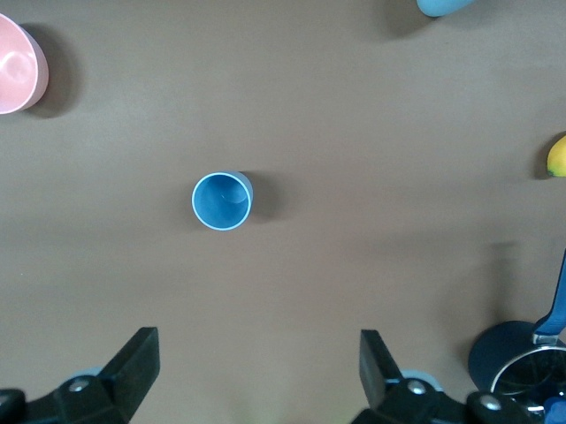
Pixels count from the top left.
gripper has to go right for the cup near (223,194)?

No

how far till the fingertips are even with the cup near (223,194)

Something like 40.5 cm.

